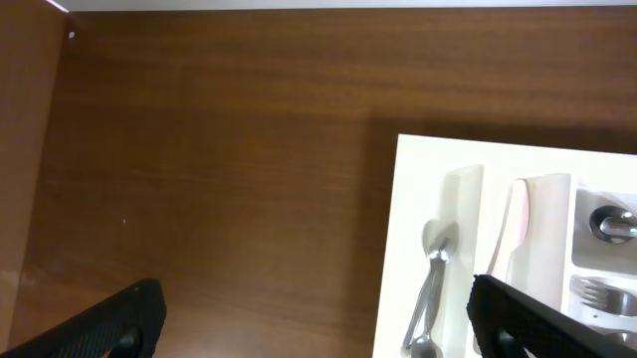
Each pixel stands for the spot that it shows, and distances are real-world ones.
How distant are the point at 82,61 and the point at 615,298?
782 mm

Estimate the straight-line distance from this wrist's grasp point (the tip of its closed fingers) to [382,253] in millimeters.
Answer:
315

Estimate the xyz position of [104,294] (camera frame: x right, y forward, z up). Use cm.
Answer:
(-30.9, 46.0, -16.5)

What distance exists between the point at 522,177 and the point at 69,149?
2.082ft

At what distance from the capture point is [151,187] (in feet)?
1.527

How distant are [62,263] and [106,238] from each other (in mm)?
84

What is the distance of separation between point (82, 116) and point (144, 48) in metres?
0.146

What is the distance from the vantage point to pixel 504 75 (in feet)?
1.281

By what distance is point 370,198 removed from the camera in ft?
1.330

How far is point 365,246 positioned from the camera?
1.311ft

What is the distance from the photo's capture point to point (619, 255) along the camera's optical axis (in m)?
0.337

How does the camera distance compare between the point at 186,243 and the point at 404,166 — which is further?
the point at 186,243

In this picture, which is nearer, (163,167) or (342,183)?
(342,183)

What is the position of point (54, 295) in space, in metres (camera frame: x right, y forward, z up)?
(-0.393, 0.474, -0.172)

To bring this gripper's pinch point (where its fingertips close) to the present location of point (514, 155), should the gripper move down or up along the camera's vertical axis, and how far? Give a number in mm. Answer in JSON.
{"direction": "up", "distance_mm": 59}

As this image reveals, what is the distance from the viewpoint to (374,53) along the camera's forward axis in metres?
0.424

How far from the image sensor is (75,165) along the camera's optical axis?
492 millimetres

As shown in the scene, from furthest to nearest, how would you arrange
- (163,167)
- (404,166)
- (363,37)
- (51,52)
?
(51,52)
(163,167)
(363,37)
(404,166)

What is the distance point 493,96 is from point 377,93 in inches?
5.47

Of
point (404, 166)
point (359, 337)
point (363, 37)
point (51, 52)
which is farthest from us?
point (51, 52)

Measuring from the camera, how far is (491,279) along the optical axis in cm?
8.7

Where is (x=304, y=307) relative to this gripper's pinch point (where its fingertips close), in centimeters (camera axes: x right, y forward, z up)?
(-1.8, 31.0, -12.7)

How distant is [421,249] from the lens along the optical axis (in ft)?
1.264

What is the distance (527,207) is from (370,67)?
0.827 feet

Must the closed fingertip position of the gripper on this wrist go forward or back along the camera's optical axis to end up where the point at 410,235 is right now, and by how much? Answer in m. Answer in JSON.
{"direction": "forward", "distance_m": 0.294}

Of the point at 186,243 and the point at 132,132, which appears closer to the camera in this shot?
the point at 186,243

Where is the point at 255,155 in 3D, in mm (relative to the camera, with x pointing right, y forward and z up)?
(-87, 441, 33)
